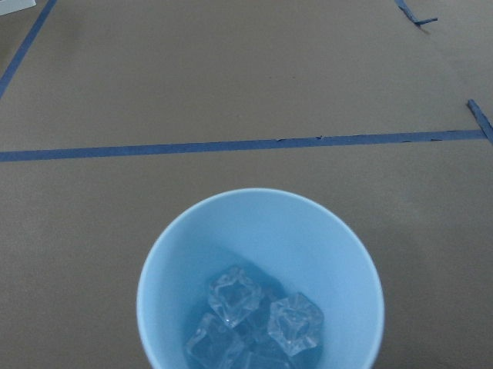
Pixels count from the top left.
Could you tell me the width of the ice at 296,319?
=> 2.5 centimetres
